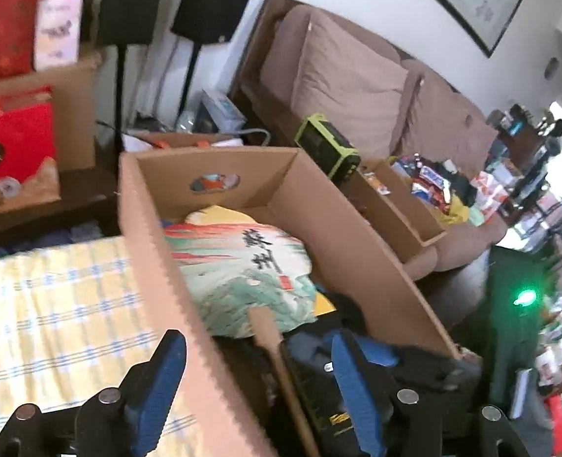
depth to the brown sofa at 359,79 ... 92.0 centimeters
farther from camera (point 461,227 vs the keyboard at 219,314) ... not visible
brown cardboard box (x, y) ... 182,286
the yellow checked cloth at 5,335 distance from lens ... 19.4 centimeters
